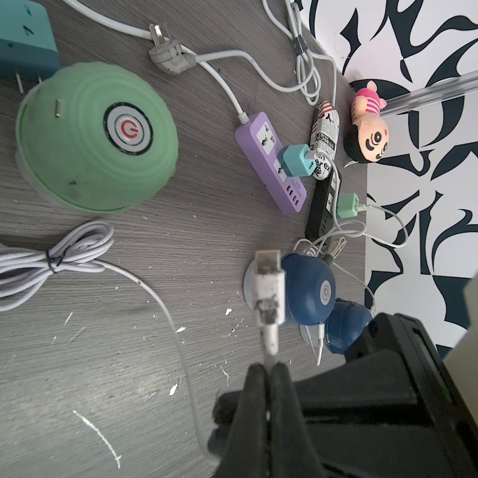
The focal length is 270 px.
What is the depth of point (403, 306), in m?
0.755
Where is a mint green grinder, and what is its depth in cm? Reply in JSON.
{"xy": [97, 140], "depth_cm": 14.5}
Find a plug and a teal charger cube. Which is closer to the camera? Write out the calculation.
Plug: pixel (172, 60), depth ≈ 28.4 cm
Teal charger cube: pixel (15, 35), depth ≈ 18.5 cm
Compare the depths: 18.5 < 28.4
Closer to the camera: teal charger cube
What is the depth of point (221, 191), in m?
0.361
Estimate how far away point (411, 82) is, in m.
0.756
